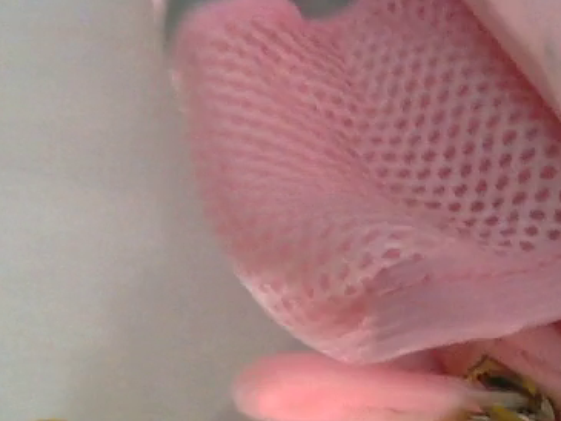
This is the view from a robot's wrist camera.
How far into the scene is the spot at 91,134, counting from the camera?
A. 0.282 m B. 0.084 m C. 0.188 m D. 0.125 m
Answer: C
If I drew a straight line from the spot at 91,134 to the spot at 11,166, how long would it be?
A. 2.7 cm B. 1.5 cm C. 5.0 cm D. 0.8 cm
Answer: A
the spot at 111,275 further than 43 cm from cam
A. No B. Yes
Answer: A
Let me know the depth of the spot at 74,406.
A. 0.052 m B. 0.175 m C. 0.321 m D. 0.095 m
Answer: B
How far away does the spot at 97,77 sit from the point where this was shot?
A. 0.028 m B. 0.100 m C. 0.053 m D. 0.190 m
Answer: D
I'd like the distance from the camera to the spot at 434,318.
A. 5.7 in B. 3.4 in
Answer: B
